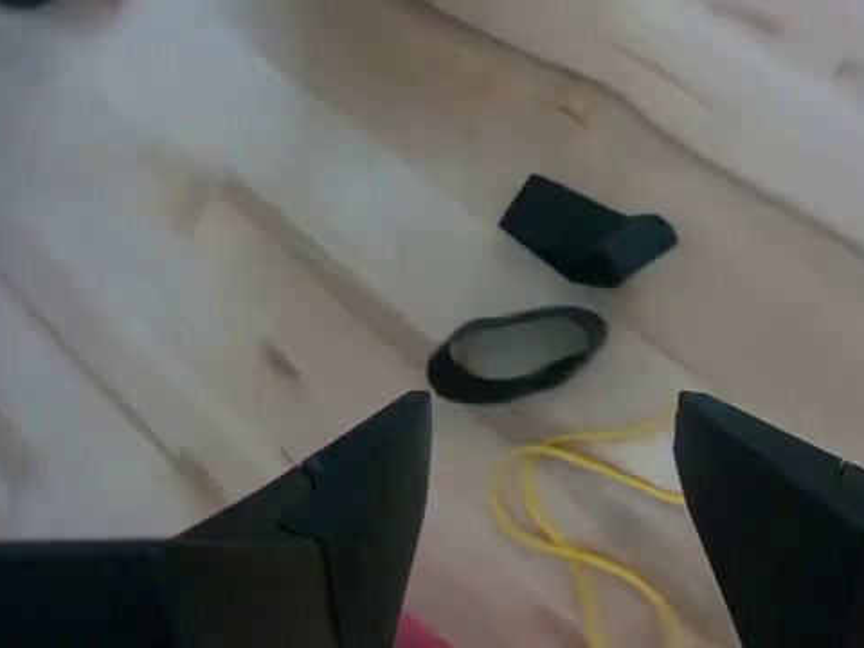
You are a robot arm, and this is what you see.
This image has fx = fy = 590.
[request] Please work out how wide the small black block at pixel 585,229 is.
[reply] 1.0 inches
